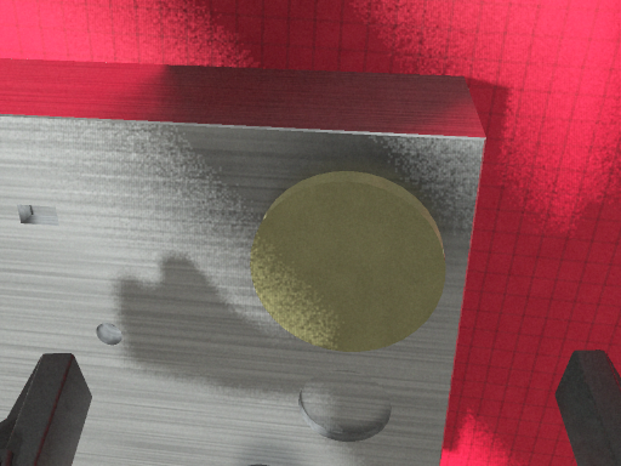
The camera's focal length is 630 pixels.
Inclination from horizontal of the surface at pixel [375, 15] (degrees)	0
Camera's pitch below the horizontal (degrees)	62
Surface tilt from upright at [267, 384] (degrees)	90
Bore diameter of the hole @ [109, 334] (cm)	0.8
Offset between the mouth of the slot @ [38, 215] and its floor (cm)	0.6
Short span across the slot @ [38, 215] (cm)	0.6
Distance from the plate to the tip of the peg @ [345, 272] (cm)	0.7
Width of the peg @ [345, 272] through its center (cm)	5.0
